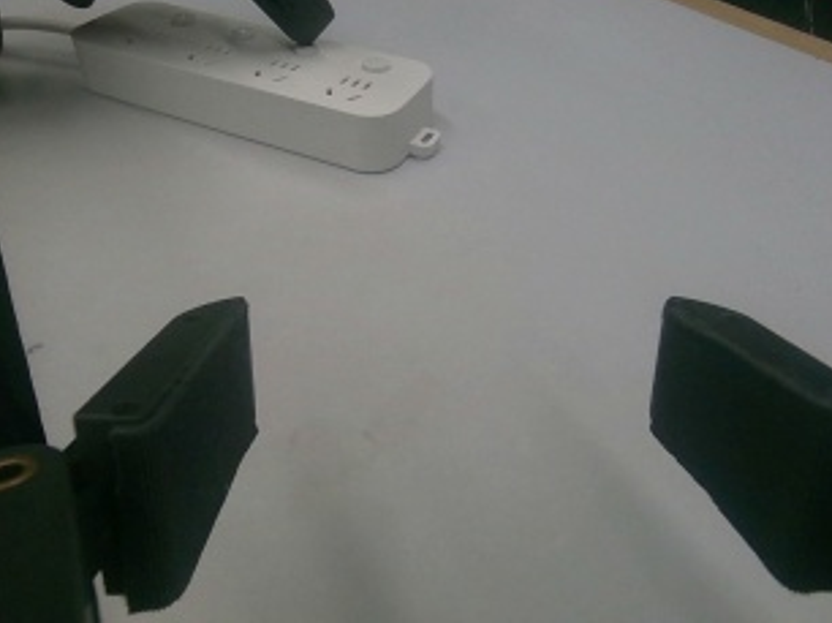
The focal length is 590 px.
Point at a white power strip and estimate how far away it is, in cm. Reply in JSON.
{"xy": [330, 99], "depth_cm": 28.1}
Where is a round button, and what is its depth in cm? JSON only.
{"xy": [376, 63], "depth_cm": 30.6}
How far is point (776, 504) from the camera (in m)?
0.079
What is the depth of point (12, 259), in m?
0.239
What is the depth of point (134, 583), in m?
0.069
